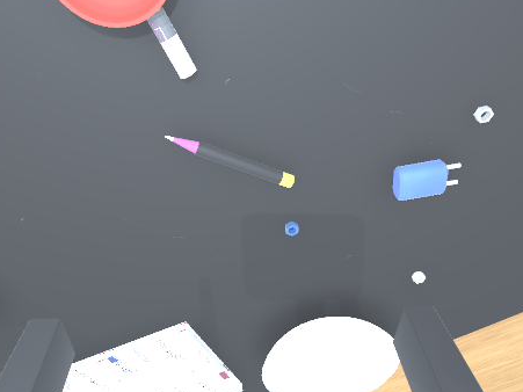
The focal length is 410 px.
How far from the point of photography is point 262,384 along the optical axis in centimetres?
60.4

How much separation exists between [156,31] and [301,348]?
17.04 inches

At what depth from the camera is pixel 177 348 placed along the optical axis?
1.695ft

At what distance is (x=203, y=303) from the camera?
1.608 feet

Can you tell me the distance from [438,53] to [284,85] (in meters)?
0.128

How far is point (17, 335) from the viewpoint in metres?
0.490

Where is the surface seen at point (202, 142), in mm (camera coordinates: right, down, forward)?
(-53, -48, 370)

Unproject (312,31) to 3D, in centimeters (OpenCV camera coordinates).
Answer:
(3.9, -12.7, 32.7)

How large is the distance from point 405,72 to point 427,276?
263mm

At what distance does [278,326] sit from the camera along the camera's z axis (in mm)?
530

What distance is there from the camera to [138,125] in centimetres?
35.4

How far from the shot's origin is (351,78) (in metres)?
0.351

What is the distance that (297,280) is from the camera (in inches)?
19.04

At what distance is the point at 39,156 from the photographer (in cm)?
36.0

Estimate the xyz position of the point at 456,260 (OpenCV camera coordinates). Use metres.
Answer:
(0.229, 0.076, 0.492)

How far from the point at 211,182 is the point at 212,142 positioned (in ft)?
0.142

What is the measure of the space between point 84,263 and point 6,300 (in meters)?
0.111
